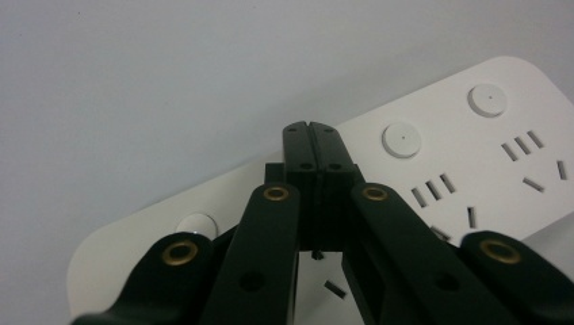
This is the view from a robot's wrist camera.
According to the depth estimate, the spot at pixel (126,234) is 10.4 centimetres from the camera.
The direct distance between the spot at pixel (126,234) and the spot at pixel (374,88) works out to 13.7 centimetres.
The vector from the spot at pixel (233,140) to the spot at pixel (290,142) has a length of 6.2 centimetres.
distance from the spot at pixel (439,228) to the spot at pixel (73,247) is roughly 15.7 centimetres
